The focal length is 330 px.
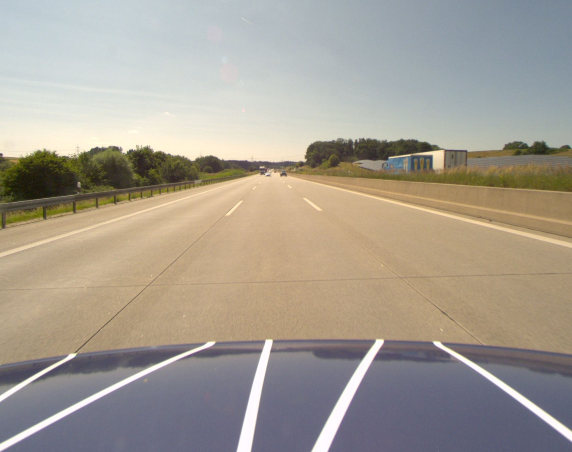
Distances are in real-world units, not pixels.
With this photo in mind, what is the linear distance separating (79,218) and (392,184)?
1446 cm

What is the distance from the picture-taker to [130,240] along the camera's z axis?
8.56m

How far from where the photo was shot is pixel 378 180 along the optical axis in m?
20.0

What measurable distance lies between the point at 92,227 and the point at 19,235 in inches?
75.9

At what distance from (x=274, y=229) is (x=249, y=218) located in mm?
2551

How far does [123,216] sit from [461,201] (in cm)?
1270

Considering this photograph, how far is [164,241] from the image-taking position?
8.28 m

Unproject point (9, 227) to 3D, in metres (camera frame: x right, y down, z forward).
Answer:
(-10.33, 0.04, 11.81)

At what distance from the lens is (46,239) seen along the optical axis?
29.5 feet

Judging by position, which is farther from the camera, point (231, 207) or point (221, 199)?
point (221, 199)

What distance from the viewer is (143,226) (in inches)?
418

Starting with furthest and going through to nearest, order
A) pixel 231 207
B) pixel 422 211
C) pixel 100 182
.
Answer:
pixel 100 182
pixel 231 207
pixel 422 211

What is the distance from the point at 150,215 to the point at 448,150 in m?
34.4

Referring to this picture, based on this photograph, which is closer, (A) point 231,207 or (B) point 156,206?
(A) point 231,207

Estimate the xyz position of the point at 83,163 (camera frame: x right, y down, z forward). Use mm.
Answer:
(-35543, -10944, 54580)

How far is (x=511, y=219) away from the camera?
341 inches

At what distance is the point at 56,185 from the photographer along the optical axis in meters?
44.2

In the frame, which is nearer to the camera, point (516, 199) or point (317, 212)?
point (516, 199)

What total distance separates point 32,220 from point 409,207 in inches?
609

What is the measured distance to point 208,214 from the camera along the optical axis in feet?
44.2

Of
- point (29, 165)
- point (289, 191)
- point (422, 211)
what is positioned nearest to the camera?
point (422, 211)

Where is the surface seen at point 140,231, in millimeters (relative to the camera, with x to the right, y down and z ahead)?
(-4423, 140, 9809)

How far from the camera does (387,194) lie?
57.0 feet
